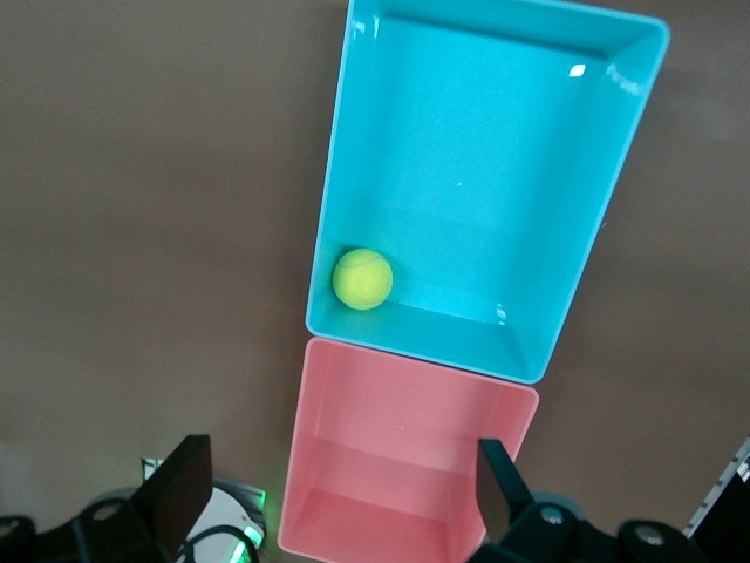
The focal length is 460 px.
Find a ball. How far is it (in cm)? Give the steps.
Position in the image: (363, 275)
Edges: (362, 249), (362, 310)
Apparent span = 310 - 249 = 61 px
True span ≈ 6.7 cm
Depth = focal length × true span / apparent span = 460 × 6.7 / 61 = 50.5 cm
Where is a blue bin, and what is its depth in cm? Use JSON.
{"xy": [488, 114], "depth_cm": 46.0}
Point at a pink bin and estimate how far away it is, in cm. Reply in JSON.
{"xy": [389, 427], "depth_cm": 61.4}
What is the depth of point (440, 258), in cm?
52.2
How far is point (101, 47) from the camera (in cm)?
48.5
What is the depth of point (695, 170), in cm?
45.2
